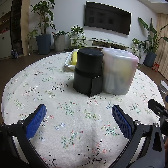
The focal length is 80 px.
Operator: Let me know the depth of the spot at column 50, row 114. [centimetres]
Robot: It's 16.3 cm away.
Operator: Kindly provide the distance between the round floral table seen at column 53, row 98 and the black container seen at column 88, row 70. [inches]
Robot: I'd say 4.6 in.
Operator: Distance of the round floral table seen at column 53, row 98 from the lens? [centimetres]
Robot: The round floral table seen at column 53, row 98 sits about 20.3 cm away.
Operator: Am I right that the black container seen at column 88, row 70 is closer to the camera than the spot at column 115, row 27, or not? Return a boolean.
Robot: true
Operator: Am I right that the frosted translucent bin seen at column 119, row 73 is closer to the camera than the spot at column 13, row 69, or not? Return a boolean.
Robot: true
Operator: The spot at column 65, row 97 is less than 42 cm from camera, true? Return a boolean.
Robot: true
